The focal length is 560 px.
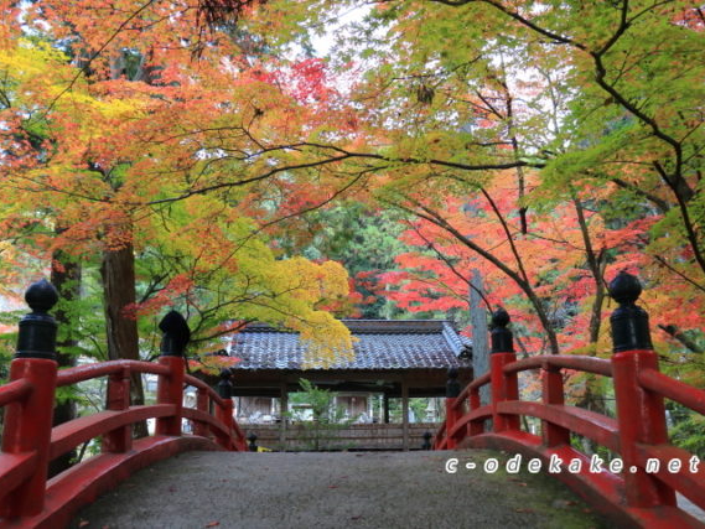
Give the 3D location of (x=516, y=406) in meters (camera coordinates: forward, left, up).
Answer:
(4.89, -1.43, -1.24)

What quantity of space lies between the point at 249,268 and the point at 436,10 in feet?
15.0

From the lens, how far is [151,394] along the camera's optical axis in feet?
79.0

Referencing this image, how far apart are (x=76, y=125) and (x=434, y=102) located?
4098 mm

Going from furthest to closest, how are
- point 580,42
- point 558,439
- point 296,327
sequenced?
point 296,327 > point 558,439 > point 580,42

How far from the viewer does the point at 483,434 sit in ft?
18.7

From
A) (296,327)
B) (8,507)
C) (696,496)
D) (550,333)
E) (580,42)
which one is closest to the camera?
(696,496)

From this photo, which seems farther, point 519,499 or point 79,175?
point 79,175

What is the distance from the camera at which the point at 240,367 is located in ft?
50.2

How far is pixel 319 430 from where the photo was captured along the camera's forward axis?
1463 cm

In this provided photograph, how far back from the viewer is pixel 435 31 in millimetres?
3966

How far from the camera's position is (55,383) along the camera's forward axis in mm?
3019

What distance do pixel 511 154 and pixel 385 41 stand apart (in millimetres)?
1977

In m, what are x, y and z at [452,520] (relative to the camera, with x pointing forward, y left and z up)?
(3.19, -0.57, -1.47)

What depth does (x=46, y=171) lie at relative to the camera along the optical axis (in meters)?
6.23

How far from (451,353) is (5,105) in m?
12.9

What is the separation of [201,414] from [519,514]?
13.7 ft

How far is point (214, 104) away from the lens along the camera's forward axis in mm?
5595

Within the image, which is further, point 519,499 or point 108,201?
point 108,201

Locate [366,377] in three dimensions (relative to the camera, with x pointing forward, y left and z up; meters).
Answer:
(16.08, -0.39, -3.25)

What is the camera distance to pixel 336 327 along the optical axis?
8647 millimetres

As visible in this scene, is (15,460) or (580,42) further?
(580,42)

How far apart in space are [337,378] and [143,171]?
11.7 m
